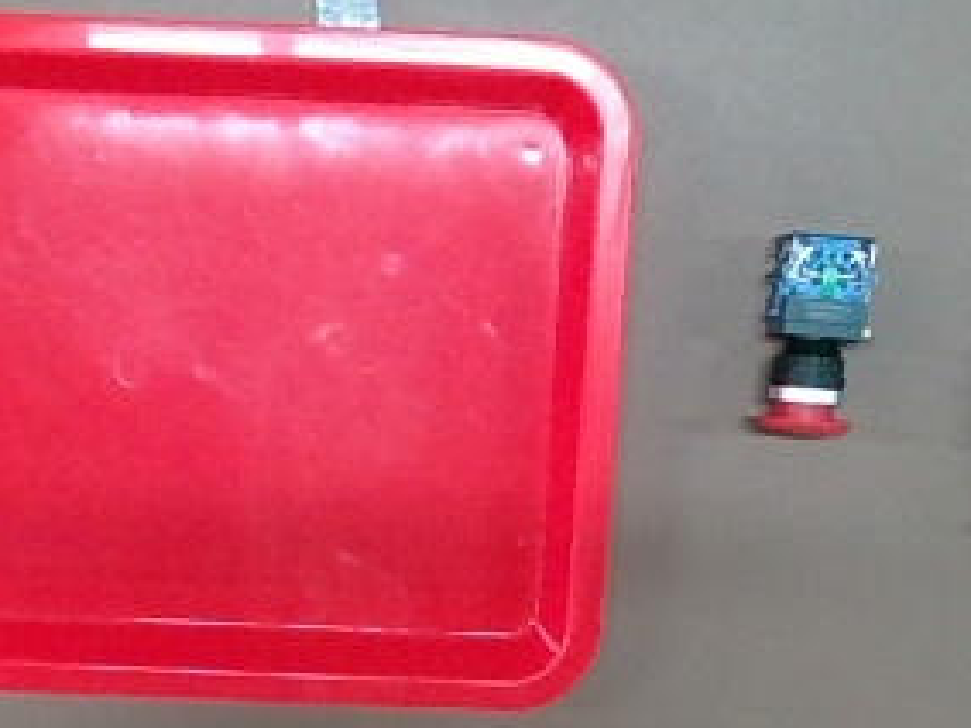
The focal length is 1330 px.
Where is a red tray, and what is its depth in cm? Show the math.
Pixel: (197, 345)
Edges: (169, 692), (200, 26)
Apparent span = sqrt((200 - 169)^2 + (692 - 26)^2) = 667 px
Actual span ≈ 25.8 cm
Depth = focal length * actual span / apparent span = 1330 * 25.8 / 667 = 51.4 cm
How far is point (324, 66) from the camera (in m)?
0.50
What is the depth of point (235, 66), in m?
0.50
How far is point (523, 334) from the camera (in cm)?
54.2
